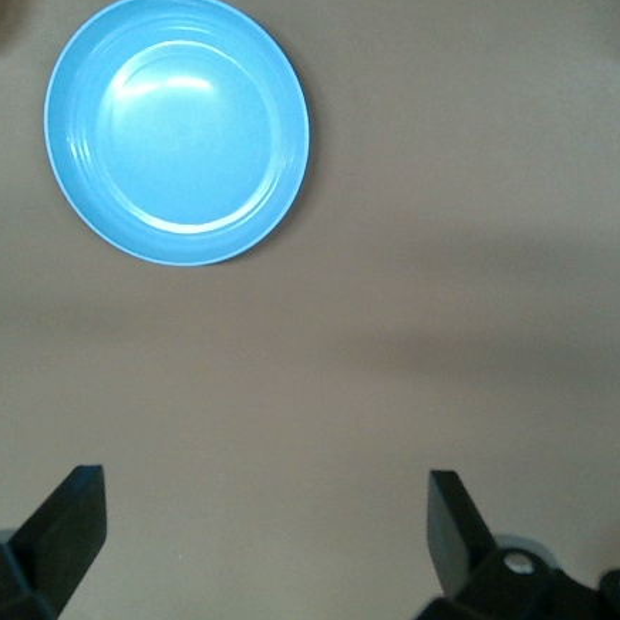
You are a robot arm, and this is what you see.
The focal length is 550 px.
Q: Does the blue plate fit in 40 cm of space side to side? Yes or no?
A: Yes
